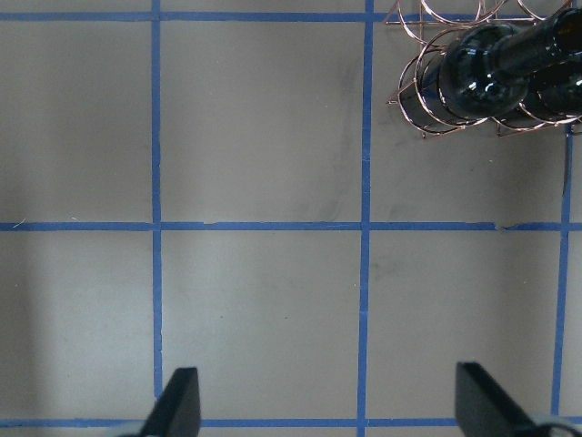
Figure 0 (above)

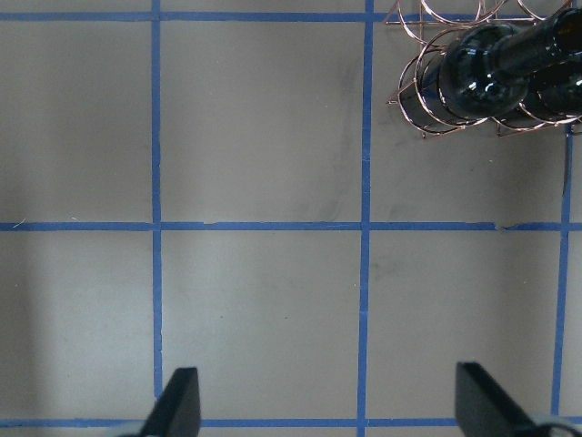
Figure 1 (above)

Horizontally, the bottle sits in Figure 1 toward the right.
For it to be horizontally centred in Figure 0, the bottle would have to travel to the left.
